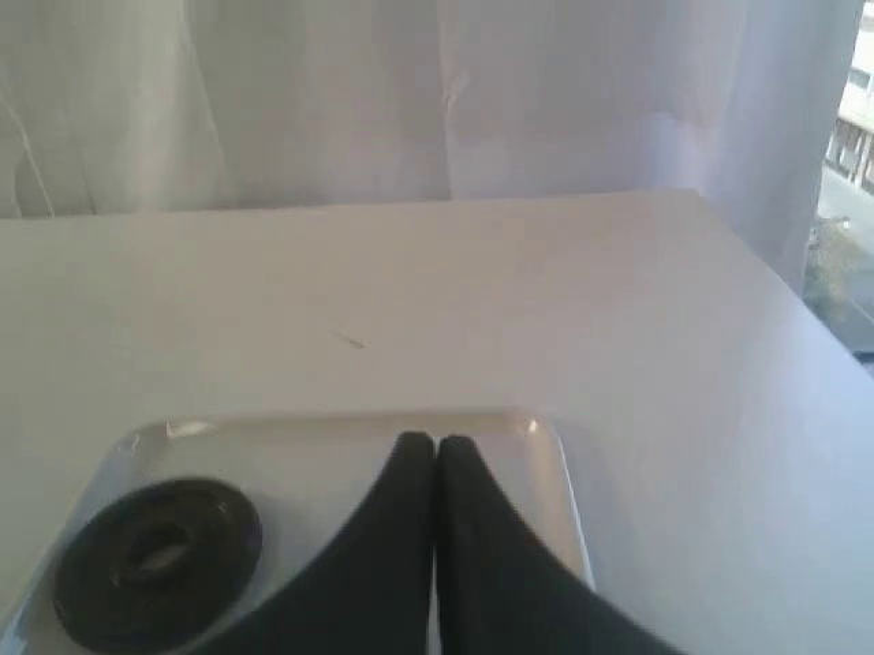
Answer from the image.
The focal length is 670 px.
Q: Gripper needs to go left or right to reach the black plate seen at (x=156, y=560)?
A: left
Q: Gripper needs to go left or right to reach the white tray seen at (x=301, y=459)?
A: left
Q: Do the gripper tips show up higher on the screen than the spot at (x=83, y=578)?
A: yes
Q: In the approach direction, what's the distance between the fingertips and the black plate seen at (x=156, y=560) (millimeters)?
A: 161
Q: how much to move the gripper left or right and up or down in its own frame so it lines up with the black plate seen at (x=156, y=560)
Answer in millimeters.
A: 131 to the left, 160 down
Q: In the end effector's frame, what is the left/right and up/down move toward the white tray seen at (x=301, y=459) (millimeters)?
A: 75 to the left, 153 down
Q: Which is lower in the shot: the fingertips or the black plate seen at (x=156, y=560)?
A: the black plate seen at (x=156, y=560)
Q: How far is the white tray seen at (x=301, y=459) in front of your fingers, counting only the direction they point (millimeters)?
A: 233
